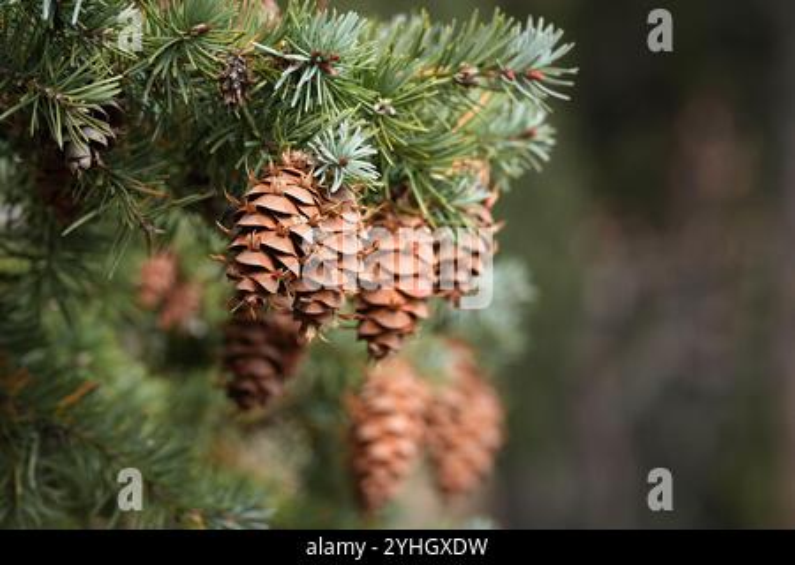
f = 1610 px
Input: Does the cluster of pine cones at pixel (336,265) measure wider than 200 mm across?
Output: No.
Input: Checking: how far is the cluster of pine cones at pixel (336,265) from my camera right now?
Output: 63 cm.
